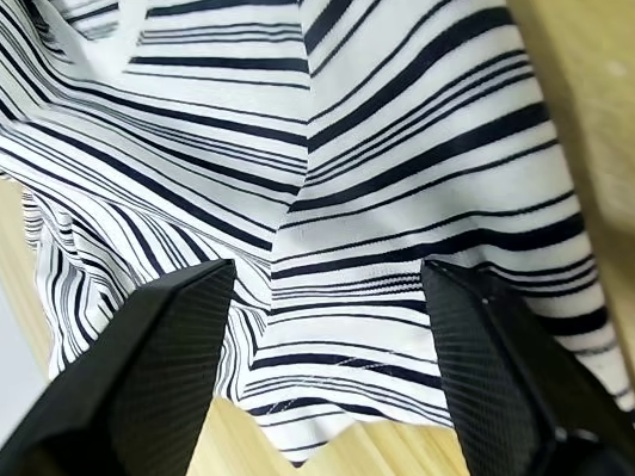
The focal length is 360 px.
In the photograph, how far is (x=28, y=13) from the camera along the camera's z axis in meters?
0.196

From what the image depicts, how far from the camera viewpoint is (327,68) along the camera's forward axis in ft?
0.321

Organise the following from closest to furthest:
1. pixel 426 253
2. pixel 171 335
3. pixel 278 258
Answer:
pixel 171 335 → pixel 426 253 → pixel 278 258

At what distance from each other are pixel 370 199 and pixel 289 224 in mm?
36

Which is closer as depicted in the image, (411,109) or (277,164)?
(411,109)

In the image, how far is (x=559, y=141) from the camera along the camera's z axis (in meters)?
0.073

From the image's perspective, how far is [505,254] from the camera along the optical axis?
81 millimetres

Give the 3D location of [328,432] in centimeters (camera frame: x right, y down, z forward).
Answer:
(0.5, 8.0, 14.6)

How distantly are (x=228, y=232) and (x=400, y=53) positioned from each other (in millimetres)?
94

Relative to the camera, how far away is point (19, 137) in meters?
0.202

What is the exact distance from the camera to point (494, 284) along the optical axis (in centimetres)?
7.2

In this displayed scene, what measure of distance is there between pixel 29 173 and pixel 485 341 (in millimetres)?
248

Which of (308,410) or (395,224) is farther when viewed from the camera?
(308,410)

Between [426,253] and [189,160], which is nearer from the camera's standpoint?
[426,253]

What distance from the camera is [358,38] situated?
88 mm

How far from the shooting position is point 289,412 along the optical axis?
0.518 feet

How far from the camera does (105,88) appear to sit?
0.173 meters

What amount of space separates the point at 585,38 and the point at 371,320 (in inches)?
3.48

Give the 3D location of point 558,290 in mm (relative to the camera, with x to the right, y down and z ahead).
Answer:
(52, 11, 76)

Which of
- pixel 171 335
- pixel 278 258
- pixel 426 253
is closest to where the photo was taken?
pixel 171 335

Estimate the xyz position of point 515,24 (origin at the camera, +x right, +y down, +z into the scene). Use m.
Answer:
(0.039, -0.042, 0.070)

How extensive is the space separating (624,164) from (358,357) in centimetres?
9.1
